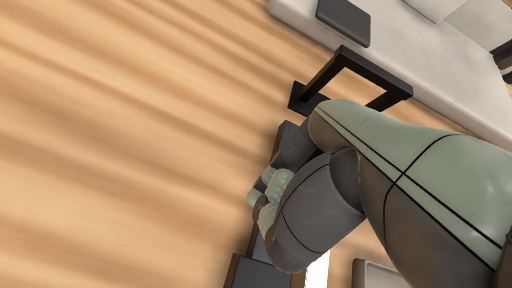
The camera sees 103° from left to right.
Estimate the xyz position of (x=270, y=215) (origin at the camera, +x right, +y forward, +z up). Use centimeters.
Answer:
(0.9, 13.3, -4.6)

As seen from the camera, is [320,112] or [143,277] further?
[143,277]

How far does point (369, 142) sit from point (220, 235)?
19.6 cm

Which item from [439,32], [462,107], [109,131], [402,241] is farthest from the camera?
[439,32]

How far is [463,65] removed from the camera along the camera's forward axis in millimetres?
536

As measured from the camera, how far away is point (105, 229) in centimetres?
19.3

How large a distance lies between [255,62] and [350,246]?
0.309 meters

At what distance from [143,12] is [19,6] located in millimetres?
130

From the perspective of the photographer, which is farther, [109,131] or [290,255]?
[109,131]

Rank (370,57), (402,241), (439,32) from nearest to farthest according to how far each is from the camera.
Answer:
(402,241), (370,57), (439,32)

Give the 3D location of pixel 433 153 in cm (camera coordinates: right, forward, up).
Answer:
(5.4, 6.2, -0.3)

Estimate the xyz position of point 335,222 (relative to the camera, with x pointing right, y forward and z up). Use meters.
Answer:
(0.034, 0.088, -0.034)

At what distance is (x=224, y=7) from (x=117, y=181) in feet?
1.075

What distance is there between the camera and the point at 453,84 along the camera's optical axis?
47.3 cm

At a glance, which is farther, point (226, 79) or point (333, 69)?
point (226, 79)

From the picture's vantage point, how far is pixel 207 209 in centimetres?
23.1

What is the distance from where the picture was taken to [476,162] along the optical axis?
5.4 cm

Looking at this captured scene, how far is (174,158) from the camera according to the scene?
239 mm

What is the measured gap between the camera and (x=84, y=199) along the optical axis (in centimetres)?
19.6

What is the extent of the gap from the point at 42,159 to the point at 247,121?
21.9 centimetres

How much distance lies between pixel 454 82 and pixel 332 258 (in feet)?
1.686

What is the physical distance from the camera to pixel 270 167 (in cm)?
17.9

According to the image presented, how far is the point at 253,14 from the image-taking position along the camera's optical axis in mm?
381
